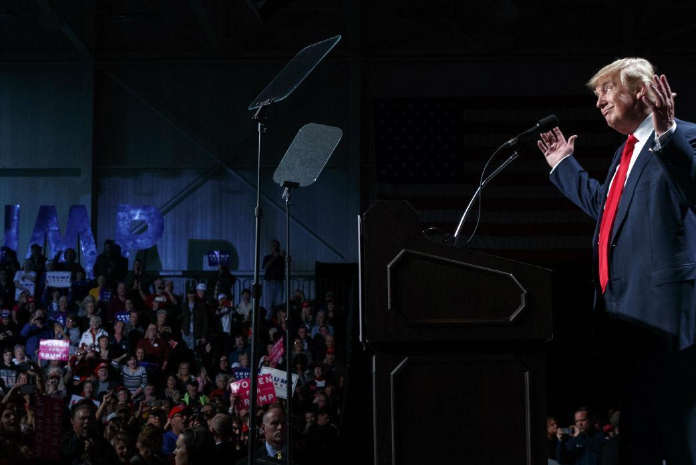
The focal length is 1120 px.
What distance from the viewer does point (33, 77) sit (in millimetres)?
18888

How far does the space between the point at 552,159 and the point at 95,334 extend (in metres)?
11.1

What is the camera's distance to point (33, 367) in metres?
13.0

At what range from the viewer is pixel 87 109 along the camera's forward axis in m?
18.7

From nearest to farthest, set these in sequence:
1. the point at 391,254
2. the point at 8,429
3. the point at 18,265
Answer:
the point at 391,254 → the point at 8,429 → the point at 18,265

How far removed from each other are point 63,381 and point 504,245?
8.16 m

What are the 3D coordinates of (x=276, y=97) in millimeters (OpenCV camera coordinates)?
(-272, -511, 4273)

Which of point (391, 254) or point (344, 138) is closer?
point (391, 254)

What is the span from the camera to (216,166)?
18.6 meters

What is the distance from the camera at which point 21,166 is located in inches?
735

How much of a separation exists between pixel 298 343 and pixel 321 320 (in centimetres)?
65

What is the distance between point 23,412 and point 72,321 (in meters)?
6.93

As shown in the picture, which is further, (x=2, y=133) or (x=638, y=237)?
(x=2, y=133)

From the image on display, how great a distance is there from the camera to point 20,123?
1878cm

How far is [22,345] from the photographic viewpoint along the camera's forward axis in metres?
14.4

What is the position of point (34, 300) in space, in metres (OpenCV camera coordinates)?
(-4.52, 0.98, 15.82)

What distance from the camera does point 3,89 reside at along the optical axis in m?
18.9

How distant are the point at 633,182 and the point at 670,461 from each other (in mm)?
820

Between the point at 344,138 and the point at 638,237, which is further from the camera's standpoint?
the point at 344,138

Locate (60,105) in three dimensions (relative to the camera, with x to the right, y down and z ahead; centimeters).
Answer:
(-488, -216, 1877)

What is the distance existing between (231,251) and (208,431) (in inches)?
515

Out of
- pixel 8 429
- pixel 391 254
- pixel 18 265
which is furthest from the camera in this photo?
pixel 18 265

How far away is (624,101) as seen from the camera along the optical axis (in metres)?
3.40
